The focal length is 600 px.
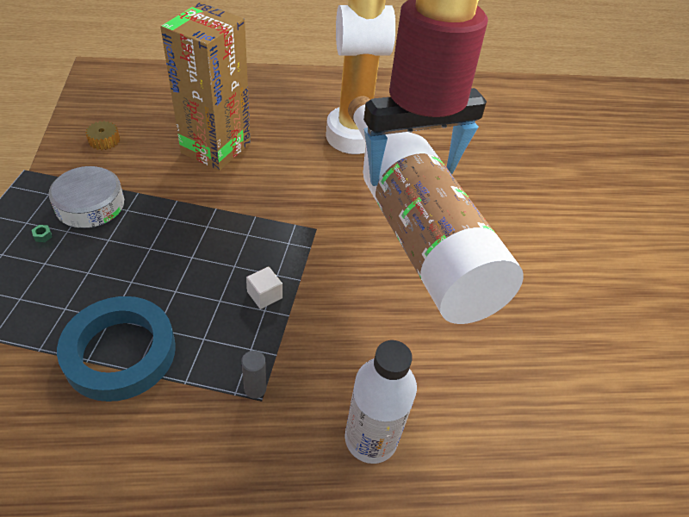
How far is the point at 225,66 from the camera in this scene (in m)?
0.745

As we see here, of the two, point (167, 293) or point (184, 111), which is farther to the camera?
point (184, 111)

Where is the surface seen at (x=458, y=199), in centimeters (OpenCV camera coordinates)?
(10.1, -5.2, 52.6)

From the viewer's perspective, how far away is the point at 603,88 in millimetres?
1061

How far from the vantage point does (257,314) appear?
2.258 ft

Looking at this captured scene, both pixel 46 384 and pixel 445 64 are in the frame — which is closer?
pixel 445 64

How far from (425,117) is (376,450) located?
30.9 cm

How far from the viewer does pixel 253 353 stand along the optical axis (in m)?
0.588

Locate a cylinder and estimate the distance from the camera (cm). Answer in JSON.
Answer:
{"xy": [254, 374], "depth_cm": 58.1}

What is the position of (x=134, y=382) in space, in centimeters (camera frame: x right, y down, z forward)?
(-20.9, 12.3, 59.5)

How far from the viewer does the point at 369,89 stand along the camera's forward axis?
0.824 meters

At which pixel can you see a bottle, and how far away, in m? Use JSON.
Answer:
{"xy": [381, 403], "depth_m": 0.500}

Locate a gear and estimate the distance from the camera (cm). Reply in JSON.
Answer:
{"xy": [102, 135], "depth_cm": 84.1}

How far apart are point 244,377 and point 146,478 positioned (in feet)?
0.417

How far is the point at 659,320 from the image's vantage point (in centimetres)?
73.1

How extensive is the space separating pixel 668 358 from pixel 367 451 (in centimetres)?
38.5

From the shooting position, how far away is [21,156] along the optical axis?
1.889 m

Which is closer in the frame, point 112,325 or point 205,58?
point 112,325

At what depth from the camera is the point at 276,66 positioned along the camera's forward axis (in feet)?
3.351

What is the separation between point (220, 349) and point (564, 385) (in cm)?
38.1
